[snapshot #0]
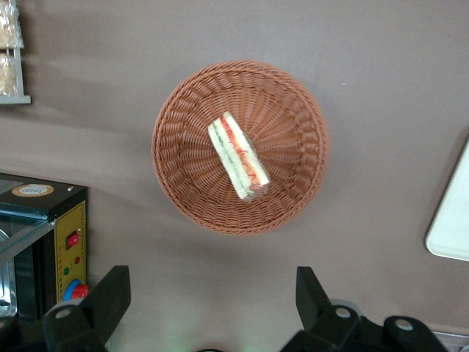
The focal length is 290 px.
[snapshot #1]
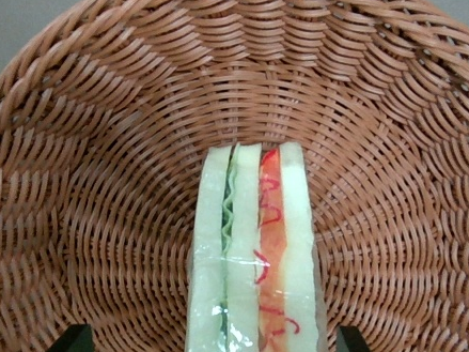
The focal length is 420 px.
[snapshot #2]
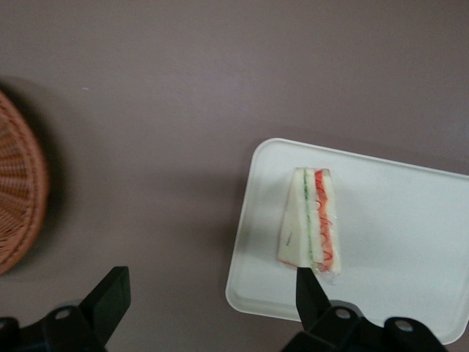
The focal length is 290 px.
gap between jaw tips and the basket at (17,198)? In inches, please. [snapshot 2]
14.6 inches.
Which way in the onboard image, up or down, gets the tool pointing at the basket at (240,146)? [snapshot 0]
Up.
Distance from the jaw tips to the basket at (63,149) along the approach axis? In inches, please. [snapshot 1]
2.5 inches.
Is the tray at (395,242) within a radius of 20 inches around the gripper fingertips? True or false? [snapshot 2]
True.
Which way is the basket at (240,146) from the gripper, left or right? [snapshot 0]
Right.
